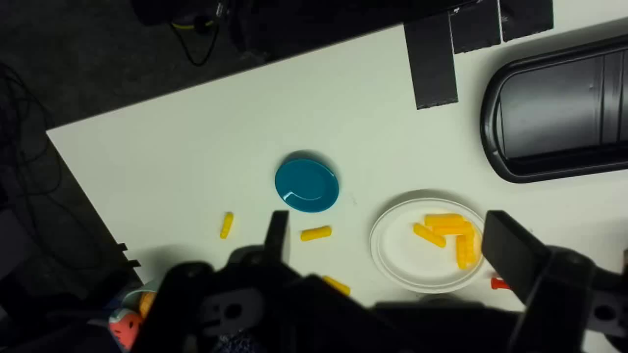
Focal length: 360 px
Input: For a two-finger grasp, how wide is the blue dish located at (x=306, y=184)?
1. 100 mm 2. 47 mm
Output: 1
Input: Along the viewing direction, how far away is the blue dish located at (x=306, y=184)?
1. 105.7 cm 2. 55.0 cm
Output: 2
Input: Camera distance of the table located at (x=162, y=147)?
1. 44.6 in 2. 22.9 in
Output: 2
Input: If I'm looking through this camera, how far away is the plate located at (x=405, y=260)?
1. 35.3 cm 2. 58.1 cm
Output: 2
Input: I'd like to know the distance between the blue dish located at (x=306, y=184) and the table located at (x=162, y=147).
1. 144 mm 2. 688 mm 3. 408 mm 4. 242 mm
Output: 4
